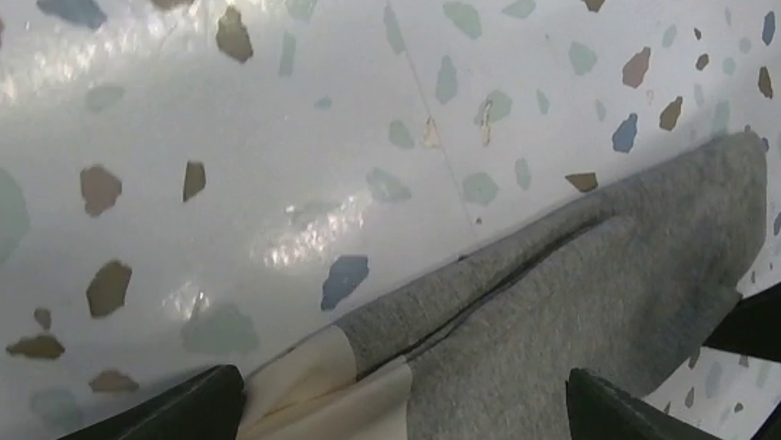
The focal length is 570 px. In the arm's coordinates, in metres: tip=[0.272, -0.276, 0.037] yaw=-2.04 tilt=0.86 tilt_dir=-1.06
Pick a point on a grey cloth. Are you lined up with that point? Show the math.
Grey cloth: at (616, 283)
Where the gripper would land, going straight down: (357, 357)
Gap right in the picture: about 0.117 m
Gap up in the picture: about 0.012 m
Picture right, in the arm's axes = (cos(yaw), sin(yaw)) = (cos(-2.04), sin(-2.04)) = (-0.452, -0.892)
Picture up, in the arm's axes = (-sin(yaw), cos(yaw)) = (0.892, -0.452)
Move = gap right * picture right + gap up * picture up = 0.117 * (-0.452, -0.892) + 0.012 * (0.892, -0.452) = (-0.042, -0.110) m
Target = tip + move = (0.272, -0.276) + (-0.042, -0.110) = (0.230, -0.386) m
Length of the move = sqrt((-0.042)^2 + (-0.110)^2) = 0.118 m
Lined up (within 0.02 m)? 0.118 >= 0.02, so no
